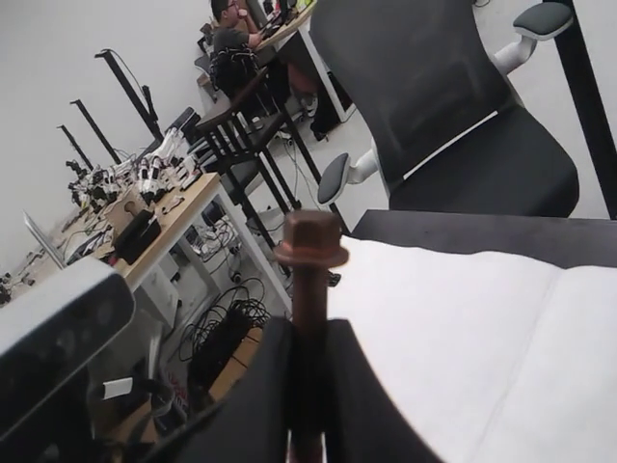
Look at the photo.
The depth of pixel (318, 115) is 12 feet.
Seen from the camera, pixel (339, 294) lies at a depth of 2 feet.
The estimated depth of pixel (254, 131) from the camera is 8 feet.
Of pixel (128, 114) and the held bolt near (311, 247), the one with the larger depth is pixel (128, 114).
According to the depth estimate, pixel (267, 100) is 9 feet from the camera.
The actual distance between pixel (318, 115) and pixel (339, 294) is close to 10 feet.
